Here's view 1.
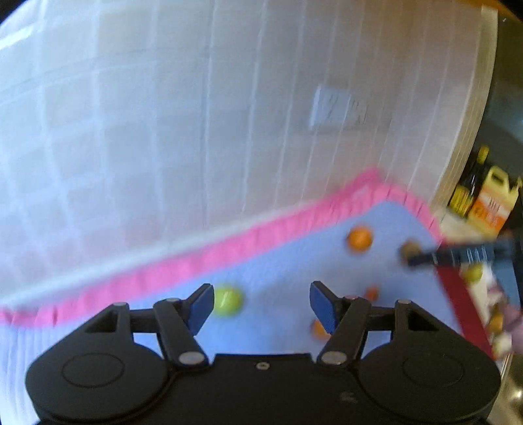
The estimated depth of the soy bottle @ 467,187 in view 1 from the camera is 23 inches.
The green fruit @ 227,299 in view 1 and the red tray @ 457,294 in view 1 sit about 17 inches from each other.
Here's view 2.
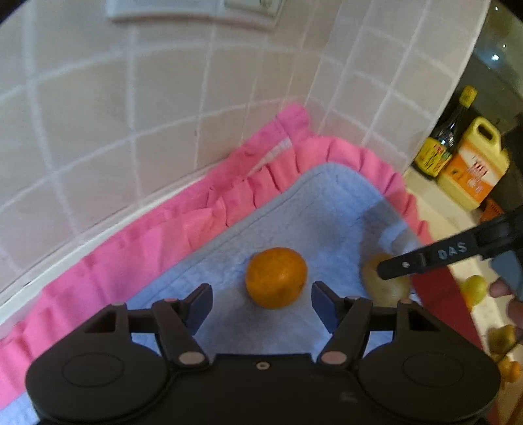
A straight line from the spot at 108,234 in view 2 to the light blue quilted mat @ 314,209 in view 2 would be 10 inches long.
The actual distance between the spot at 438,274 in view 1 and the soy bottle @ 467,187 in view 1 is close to 16 inches.
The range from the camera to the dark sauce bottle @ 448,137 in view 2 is 16 inches.
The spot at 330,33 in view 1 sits 12 inches from the camera.
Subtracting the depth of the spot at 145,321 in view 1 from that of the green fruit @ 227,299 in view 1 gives 10 inches.
